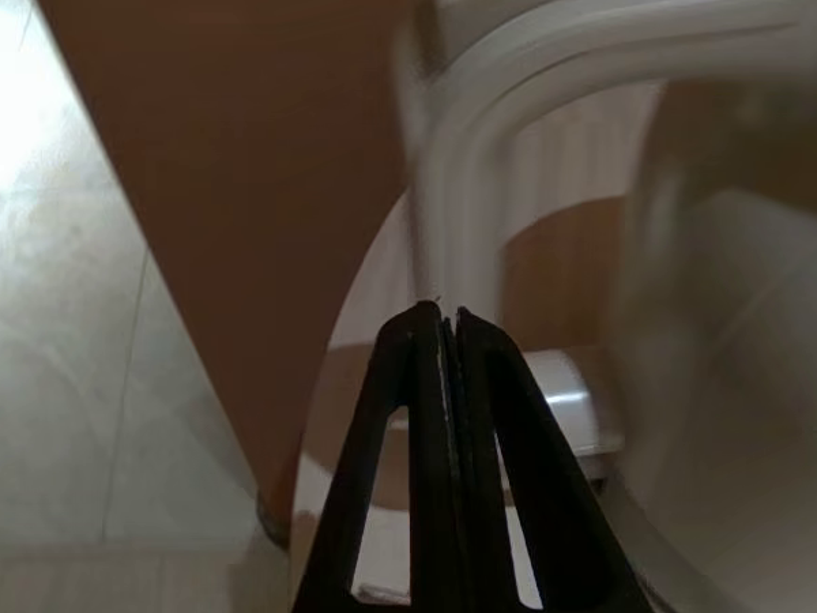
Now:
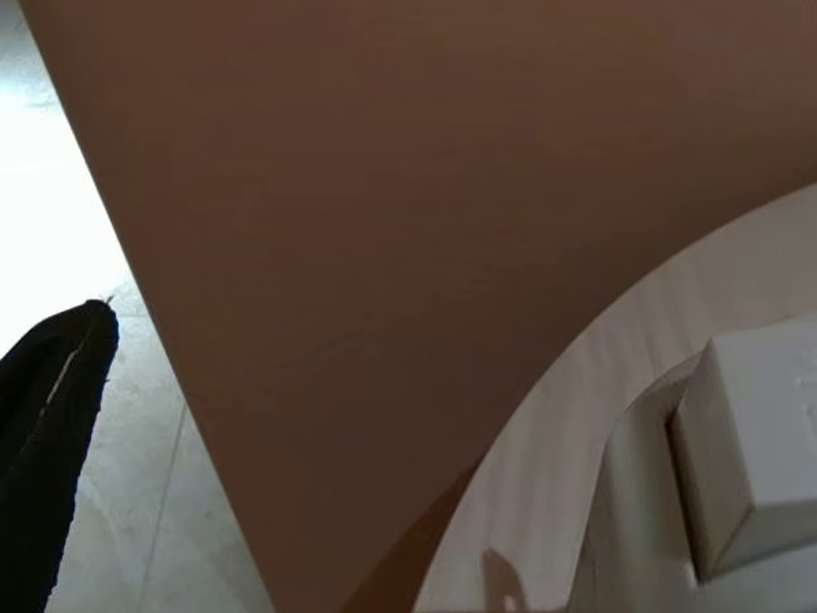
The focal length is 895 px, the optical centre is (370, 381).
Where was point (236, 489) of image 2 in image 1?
[194, 321]
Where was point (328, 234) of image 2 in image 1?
[262, 53]
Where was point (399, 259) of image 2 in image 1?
[329, 75]
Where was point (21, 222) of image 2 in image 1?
out of view
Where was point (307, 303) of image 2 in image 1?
[247, 124]
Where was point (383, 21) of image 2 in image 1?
out of view
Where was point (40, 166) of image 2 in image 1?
out of view
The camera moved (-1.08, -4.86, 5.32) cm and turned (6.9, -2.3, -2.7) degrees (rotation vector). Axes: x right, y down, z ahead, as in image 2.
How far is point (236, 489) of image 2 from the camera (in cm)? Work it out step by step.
Match in image 1: (194, 321)
Lens distortion: small
With the camera's turn undone = (194, 321) rotated by (-6.9, 2.3, 2.7) degrees = (232, 422)
Parallax in y = 422 - 489 = -67 px
Pixels from centre = 422 - 381 = 41 px
Depth = (focal length * move down - pixels from centre * move ahead) / parallax = (895 * (-4.86) - 41 * 5.32) / (-67) = (-4349.7 - 218.12) / (-67) = -4567.82 / (-67) = 68.2 cm
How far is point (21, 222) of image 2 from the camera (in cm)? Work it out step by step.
Match in image 1: out of view, so can't triangulate
Depth ≈ 157.2 cm
